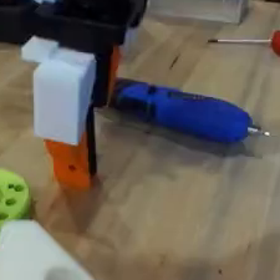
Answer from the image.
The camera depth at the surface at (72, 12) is 326 mm.
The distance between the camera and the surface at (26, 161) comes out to 477 mm.
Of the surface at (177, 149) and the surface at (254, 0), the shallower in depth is the surface at (177, 149).
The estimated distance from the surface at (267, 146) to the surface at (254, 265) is 178 mm.
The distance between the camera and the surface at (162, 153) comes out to 493 mm.
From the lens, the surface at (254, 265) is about 365 mm away.
